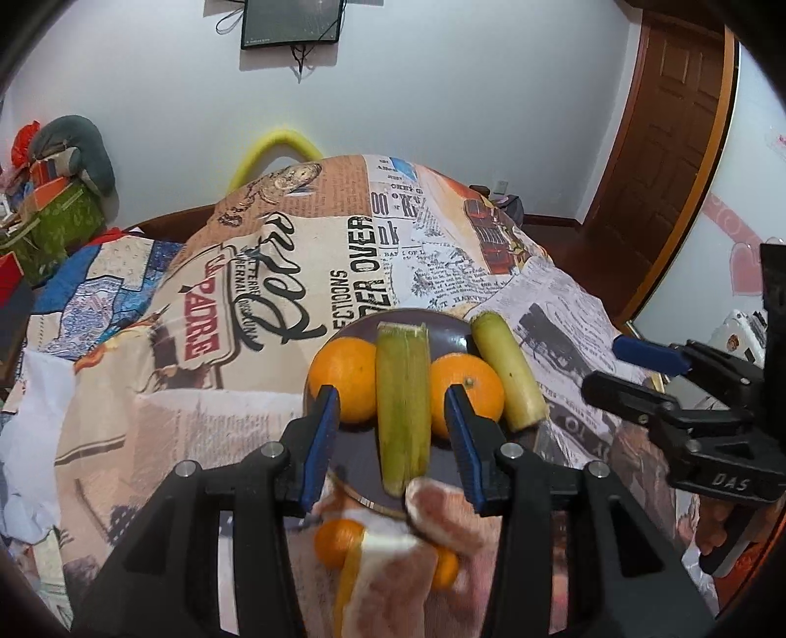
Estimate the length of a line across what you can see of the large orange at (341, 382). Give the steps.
Real size ≈ 6.0 cm
Opposite edges: (341, 337), (342, 421)
Size in pixels = √((342 − 341)² + (421 − 337)²) = 84 px
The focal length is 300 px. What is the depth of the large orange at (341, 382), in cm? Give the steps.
Depth = focal length × real size ÷ size in pixels = 300 × 6.0 ÷ 84 = 21.4 cm
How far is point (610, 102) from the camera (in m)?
1.27
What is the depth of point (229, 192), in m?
1.17
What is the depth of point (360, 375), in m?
0.20
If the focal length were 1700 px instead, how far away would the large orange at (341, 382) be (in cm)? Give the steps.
Depth = focal length × real size ÷ size in pixels = 1700 × 6.0 ÷ 84 = 121.4 cm
